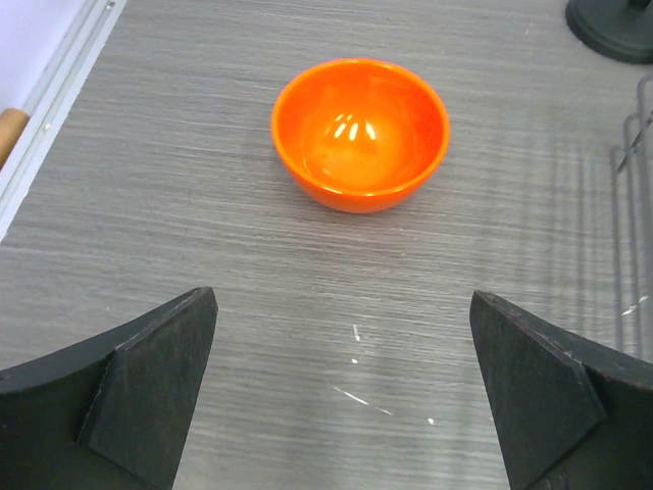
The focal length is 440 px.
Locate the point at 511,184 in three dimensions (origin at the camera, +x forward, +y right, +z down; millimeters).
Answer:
(323, 139, -46)

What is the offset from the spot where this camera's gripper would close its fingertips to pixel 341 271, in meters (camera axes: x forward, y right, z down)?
(0.144, 0.005, -0.001)

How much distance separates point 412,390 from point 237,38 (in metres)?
0.330

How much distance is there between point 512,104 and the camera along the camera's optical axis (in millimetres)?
360

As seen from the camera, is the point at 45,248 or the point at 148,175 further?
the point at 148,175

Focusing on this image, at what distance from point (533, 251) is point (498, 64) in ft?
0.603

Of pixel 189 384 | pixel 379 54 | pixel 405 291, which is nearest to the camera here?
pixel 189 384

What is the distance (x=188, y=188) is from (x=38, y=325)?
12.8cm

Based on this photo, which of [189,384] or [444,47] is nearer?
[189,384]

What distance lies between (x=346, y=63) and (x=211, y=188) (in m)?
0.129

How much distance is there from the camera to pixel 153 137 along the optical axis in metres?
0.346

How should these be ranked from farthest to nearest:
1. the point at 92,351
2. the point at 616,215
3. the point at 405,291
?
the point at 616,215 → the point at 405,291 → the point at 92,351

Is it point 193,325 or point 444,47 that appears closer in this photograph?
point 193,325

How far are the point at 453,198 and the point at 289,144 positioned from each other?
12.5cm

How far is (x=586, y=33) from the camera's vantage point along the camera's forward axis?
0.388 m

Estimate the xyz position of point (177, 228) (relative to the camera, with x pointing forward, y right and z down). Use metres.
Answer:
(0.309, -0.102, -0.012)

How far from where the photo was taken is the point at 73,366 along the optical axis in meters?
0.084

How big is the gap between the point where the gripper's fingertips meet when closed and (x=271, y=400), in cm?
13.4

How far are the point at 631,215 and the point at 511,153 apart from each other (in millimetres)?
97

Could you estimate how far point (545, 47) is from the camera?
39.1cm

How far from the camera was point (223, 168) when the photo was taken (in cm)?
33.2

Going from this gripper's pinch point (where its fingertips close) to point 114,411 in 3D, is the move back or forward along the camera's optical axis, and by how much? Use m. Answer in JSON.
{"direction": "back", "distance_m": 0.061}

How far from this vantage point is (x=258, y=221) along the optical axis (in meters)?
0.311

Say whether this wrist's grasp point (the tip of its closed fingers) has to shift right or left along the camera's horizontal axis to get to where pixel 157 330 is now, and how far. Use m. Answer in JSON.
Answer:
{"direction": "left", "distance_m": 0.046}

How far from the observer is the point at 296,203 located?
318 mm

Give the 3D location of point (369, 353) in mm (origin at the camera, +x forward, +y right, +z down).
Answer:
(268, 27, 66)

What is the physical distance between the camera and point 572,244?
0.300 m
